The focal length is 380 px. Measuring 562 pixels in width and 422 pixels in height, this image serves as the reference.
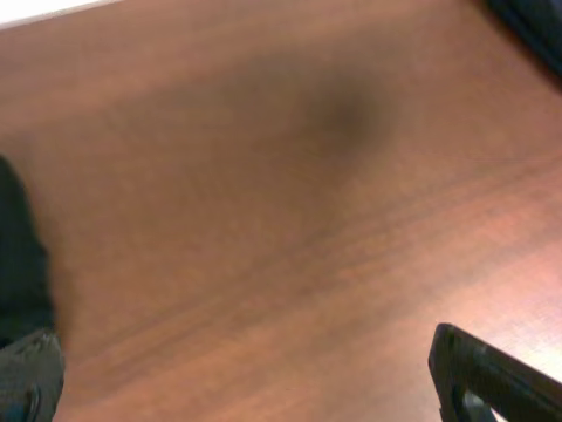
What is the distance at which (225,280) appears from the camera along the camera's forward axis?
0.345 metres

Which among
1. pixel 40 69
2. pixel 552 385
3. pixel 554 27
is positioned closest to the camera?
pixel 552 385

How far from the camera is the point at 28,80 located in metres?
0.385

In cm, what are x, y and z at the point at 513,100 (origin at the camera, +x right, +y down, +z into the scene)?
(28.0, -13.4, 48.3)

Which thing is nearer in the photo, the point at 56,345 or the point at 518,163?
the point at 56,345

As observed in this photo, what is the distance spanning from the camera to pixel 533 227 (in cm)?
42.0

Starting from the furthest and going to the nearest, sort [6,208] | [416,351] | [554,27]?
1. [554,27]
2. [416,351]
3. [6,208]

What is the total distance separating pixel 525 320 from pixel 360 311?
0.163 metres

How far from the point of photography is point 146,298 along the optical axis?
328 millimetres

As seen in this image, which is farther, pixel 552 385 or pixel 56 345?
pixel 56 345

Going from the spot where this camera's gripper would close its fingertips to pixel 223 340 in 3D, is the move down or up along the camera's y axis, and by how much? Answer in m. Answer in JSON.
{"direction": "down", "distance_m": 0.079}

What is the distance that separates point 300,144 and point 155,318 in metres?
0.227

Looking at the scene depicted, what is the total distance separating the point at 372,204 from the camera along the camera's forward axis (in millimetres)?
399

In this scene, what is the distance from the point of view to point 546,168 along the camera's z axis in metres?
0.452

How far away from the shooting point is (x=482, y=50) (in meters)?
0.507

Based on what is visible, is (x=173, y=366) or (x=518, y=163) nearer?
(x=173, y=366)

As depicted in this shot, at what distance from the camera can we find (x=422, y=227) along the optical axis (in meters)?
0.398

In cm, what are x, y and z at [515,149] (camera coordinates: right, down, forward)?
(26.6, -7.0, 45.5)

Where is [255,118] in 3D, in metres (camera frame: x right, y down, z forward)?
(-0.028, -0.100, 0.414)

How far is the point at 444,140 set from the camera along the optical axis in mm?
444

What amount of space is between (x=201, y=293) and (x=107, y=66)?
0.275m

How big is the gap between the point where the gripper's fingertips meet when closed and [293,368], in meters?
0.256

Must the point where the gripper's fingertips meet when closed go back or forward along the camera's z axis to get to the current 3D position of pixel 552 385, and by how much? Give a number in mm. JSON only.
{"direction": "back", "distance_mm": 27}

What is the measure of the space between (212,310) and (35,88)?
0.302m

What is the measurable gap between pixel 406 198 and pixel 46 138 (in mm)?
376

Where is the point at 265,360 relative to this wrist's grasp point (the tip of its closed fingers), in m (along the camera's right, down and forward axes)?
(-0.005, 0.095, 0.232)

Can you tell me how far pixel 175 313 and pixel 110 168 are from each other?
158 millimetres
